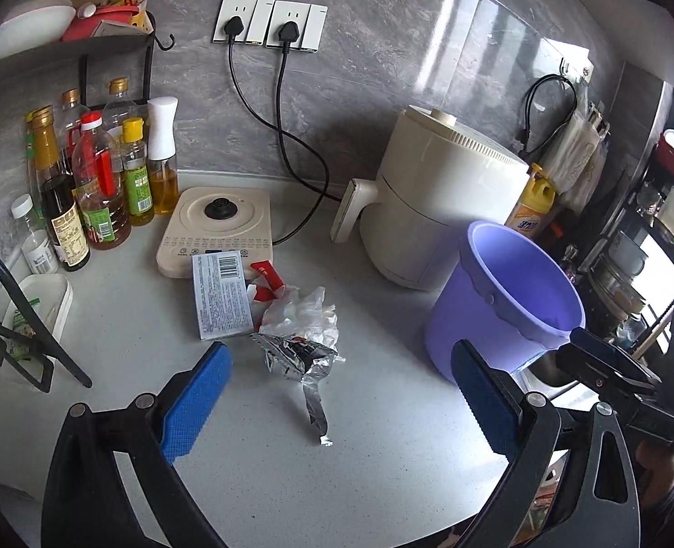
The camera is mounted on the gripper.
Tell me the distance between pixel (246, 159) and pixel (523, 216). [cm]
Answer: Just about 65.7 cm.
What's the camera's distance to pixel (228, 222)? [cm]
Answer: It's 41.5 cm away.
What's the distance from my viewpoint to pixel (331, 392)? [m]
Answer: 0.291 m from the camera.
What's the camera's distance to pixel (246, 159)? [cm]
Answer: Depth: 47.4 cm.
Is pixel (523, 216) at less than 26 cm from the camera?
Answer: Nope.
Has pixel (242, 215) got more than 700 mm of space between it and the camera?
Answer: Nope.
